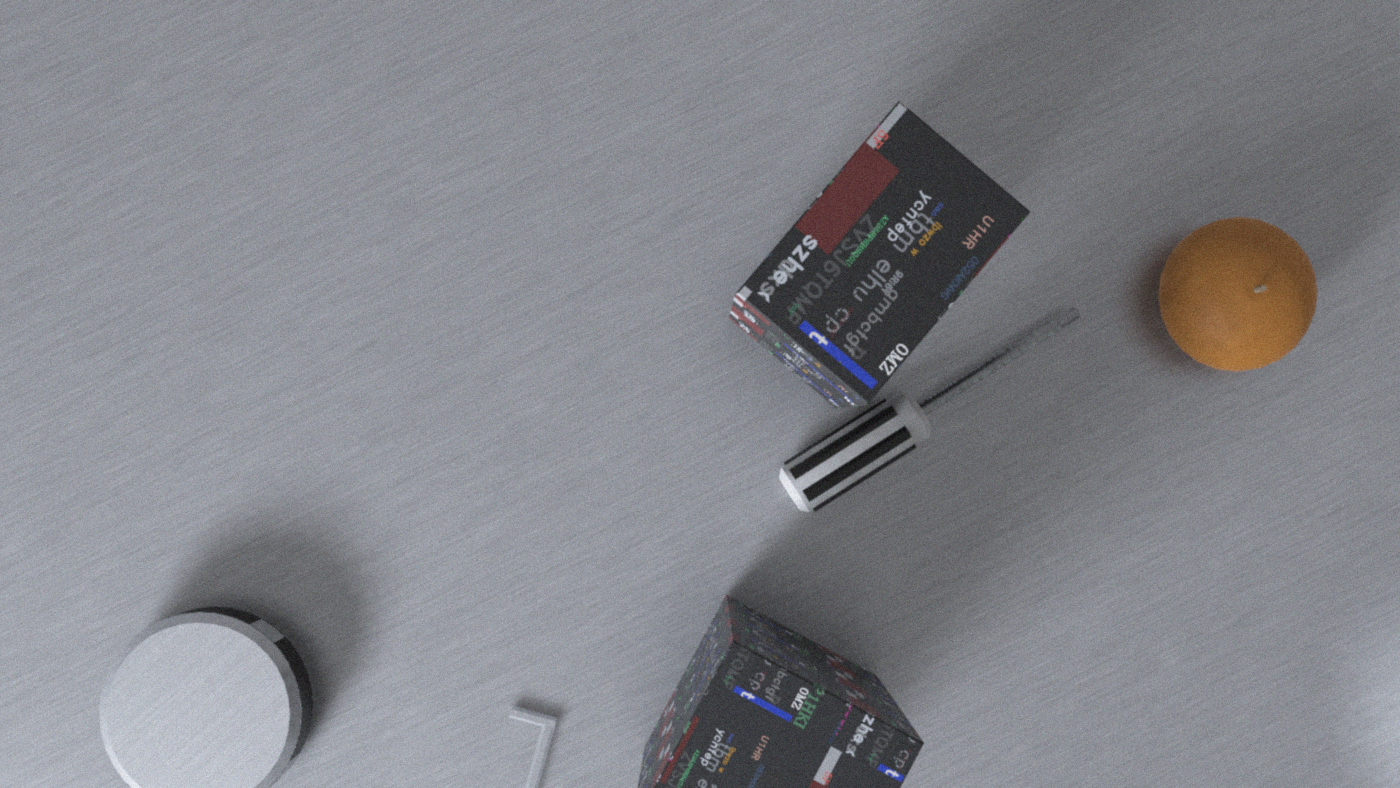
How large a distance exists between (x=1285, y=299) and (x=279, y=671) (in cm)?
44.4

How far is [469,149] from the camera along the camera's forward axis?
890 mm

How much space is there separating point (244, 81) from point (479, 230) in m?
0.12

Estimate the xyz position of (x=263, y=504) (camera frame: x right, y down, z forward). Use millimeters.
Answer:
(-191, 48, 888)

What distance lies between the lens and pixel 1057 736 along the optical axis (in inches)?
34.89

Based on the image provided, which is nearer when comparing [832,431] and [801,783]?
[801,783]

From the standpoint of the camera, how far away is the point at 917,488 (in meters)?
0.89

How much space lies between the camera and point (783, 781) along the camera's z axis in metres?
0.70

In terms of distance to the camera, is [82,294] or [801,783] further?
[82,294]

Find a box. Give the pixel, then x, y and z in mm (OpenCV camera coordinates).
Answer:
[876, 260], at (63, -47, 721)

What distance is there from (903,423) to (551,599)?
171mm

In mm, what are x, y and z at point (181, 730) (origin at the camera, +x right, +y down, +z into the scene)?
(-217, 141, 851)

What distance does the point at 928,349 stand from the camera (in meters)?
0.89

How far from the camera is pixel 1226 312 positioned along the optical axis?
831mm

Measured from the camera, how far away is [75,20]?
891 millimetres

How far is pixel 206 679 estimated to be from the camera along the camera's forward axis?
851 millimetres

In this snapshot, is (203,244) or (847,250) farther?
(203,244)

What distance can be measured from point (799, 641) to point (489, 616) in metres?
0.14
